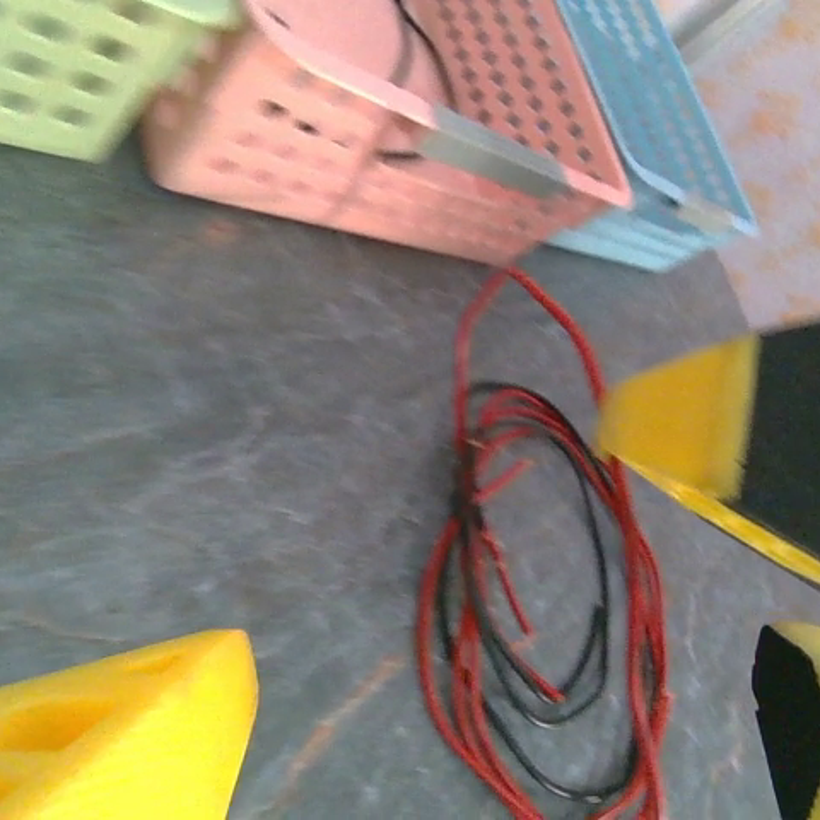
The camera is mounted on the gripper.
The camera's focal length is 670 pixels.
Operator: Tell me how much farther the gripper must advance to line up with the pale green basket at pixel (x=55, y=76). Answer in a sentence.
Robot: Looking down the gripper's axis, the fingertips are behind the pale green basket at pixel (x=55, y=76) by 132 millimeters.
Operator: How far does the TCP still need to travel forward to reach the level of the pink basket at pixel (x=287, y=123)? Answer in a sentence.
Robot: In the pointing direction, the distance still to close between the jaws and the pink basket at pixel (x=287, y=123) is 164 millimeters.
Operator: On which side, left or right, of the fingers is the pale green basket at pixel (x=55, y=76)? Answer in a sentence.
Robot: With respect to the fingers, the pale green basket at pixel (x=55, y=76) is located on the left.
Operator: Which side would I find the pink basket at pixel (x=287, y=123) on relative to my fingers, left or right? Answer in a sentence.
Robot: To line up with the pink basket at pixel (x=287, y=123), the gripper must shift left.
